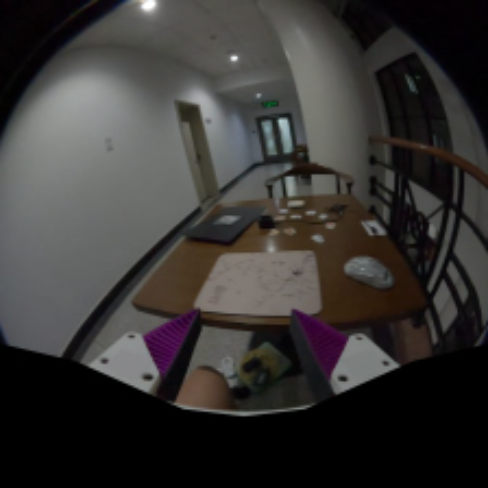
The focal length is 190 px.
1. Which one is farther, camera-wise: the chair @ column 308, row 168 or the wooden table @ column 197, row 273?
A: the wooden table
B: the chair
B
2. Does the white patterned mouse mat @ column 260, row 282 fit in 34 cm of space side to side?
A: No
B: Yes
B
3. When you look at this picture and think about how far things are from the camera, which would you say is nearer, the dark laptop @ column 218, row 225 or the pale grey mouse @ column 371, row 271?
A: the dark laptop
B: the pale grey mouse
B
